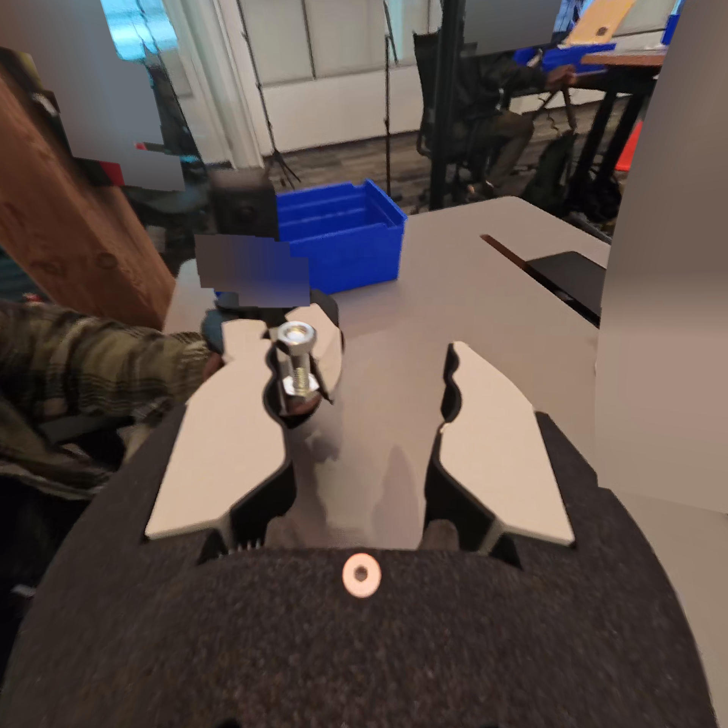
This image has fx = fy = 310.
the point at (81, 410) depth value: 35 centimetres
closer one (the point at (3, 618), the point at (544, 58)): the point at (3, 618)
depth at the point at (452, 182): 262 centimetres
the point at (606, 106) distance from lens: 182 centimetres
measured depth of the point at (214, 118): 369 centimetres
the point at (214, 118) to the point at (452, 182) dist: 311 centimetres
